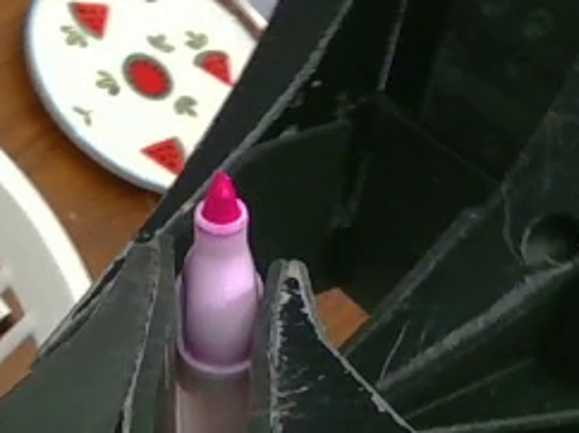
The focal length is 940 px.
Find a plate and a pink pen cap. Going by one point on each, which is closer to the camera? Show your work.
Plate: at (135, 53), depth ≈ 67.7 cm
Pink pen cap: at (221, 285), depth ≈ 13.2 cm
Comparison: 13.2 < 67.7
Answer: pink pen cap
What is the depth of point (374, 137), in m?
0.20
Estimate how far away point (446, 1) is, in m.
0.18
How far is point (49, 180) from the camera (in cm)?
58.2
